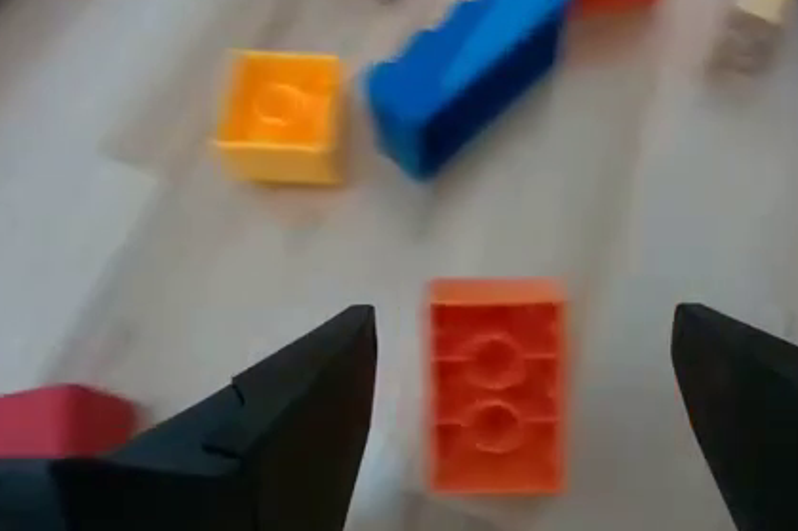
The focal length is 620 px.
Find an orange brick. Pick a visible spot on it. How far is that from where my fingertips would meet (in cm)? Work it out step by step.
Where the fingertips would meet: at (523, 336), depth ≈ 11.0 cm
Orange brick: at (498, 383), depth ≈ 13.9 cm
Ahead = object depth - fingertip depth = 13.9 - 11.0 = 2.9 cm
Right of the fingertips ≈ -0.3 cm
Down from the fingertips ≈ 1.6 cm
Straight-line distance = √(ahead² + right² + down²) = √(2.9² + (-0.3)² + 1.6²) = 3.3 cm
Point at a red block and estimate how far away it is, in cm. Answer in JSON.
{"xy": [33, 419], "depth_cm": 13.0}
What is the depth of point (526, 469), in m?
0.136
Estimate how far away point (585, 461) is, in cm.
15.6
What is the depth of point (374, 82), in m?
0.165
